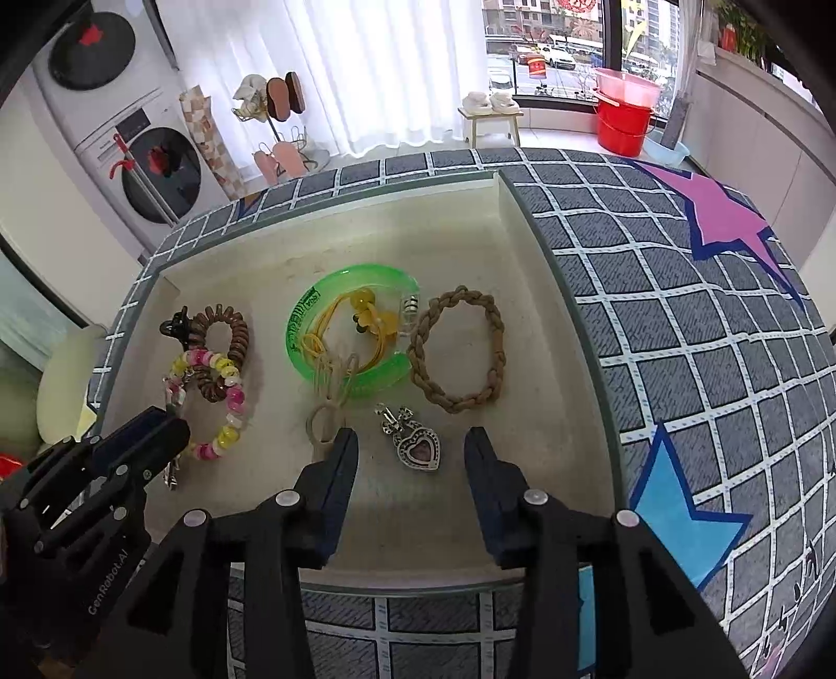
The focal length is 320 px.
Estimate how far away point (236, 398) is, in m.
0.142
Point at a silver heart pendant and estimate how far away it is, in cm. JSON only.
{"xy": [418, 452], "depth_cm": 13.1}
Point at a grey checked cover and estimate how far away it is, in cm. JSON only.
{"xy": [680, 324], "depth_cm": 13.7}
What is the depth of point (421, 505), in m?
0.122
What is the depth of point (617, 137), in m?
1.073
